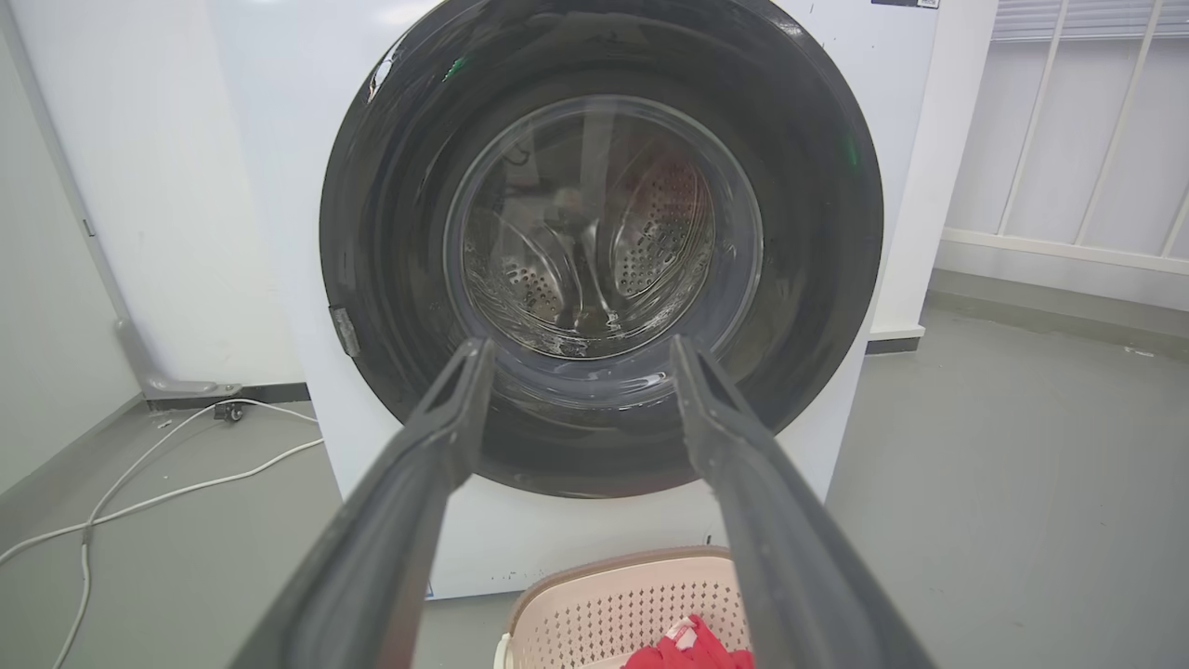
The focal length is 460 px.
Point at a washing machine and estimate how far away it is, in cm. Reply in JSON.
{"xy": [571, 179], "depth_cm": 44.7}
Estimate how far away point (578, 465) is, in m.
0.496
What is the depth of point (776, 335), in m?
0.458
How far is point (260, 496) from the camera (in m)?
0.850
